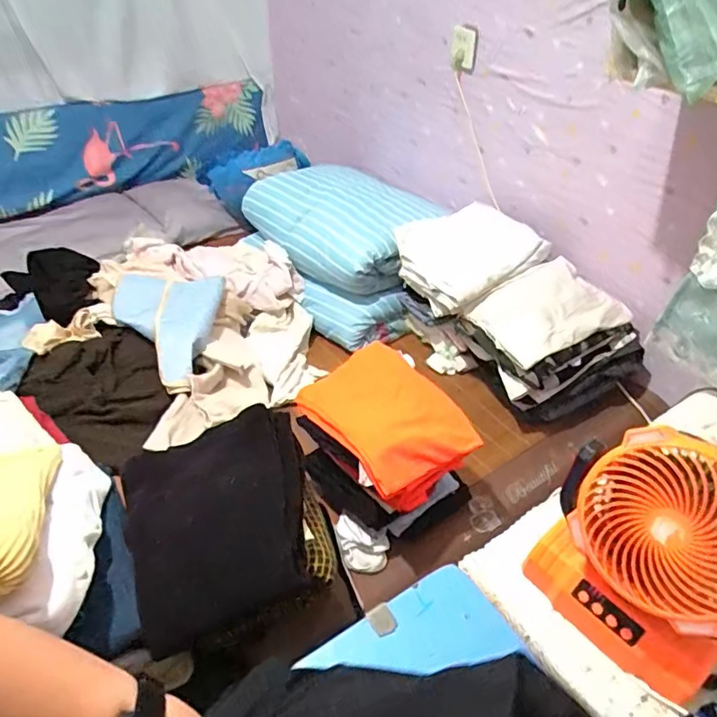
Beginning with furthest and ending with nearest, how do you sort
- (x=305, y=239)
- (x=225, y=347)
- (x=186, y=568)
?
(x=305, y=239) > (x=225, y=347) > (x=186, y=568)

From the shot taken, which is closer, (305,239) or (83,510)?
(83,510)

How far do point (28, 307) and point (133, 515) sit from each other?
103.1 centimetres

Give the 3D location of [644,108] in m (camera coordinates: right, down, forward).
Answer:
(0.596, -0.522, 1.092)

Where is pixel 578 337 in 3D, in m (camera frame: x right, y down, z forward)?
(0.484, -0.046, 1.155)

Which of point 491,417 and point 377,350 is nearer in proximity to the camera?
point 377,350

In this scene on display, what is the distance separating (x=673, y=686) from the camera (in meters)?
0.508

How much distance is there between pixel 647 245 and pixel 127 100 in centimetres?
206.9

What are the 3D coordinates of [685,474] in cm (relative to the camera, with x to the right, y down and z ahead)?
(28.7, 10.2, 45.9)

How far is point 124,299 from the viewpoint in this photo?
1409 millimetres

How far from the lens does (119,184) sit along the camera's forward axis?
2.165 metres

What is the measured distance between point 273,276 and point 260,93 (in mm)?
1137

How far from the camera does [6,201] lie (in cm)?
193.0

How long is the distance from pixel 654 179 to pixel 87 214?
1.820 metres

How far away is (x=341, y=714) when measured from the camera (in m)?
0.464

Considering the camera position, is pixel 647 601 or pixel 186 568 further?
pixel 186 568

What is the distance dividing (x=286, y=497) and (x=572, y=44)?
113.5 centimetres

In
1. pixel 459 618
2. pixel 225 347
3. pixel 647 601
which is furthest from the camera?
pixel 225 347

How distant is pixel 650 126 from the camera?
3.630 ft

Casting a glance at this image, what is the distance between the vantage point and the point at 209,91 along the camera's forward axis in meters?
2.199

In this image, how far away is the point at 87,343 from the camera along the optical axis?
137.1cm

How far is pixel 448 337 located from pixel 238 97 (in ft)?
5.262

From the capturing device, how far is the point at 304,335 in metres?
1.452
